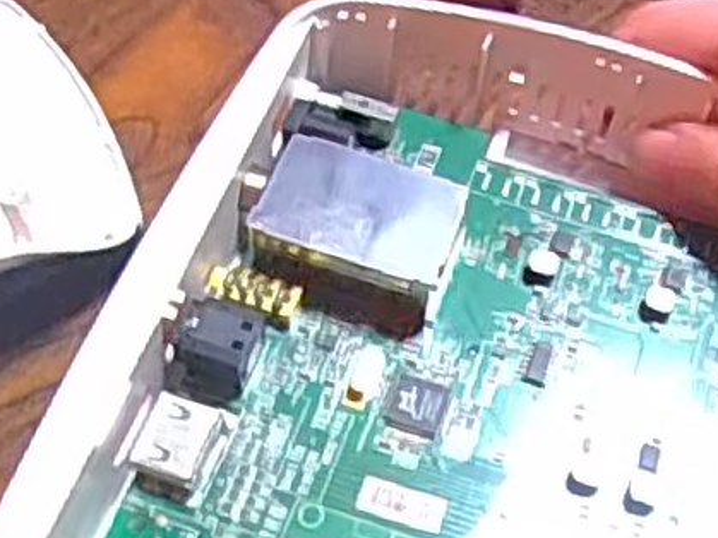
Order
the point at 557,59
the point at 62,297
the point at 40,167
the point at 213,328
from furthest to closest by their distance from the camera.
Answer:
the point at 40,167
the point at 62,297
the point at 557,59
the point at 213,328

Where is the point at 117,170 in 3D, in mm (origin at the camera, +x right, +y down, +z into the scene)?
(-60, -25, 295)

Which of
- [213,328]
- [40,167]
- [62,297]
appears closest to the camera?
[213,328]

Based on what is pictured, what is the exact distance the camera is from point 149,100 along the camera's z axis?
1.019 ft

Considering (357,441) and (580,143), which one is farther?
(580,143)

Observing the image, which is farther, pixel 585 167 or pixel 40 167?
pixel 40 167

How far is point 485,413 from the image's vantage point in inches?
8.36

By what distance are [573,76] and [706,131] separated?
0.030 meters

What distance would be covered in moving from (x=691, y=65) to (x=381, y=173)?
6.6 cm

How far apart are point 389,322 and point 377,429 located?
22 mm

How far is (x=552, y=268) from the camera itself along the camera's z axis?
22.7cm

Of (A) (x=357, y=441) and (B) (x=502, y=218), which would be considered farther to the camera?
(B) (x=502, y=218)

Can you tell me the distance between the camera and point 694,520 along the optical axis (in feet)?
0.664

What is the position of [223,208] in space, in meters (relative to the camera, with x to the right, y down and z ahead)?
(-0.026, -0.012, 0.227)

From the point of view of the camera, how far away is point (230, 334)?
0.680ft

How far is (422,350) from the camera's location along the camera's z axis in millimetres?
219

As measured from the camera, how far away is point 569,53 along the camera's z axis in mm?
231

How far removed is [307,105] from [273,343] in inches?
2.00

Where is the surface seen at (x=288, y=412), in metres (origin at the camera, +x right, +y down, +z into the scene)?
(-0.013, 0.026, 0.213)

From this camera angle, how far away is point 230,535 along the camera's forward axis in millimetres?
202

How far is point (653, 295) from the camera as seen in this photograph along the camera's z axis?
22.4 cm

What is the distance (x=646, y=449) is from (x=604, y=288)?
0.034 meters

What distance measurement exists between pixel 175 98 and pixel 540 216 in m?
0.120
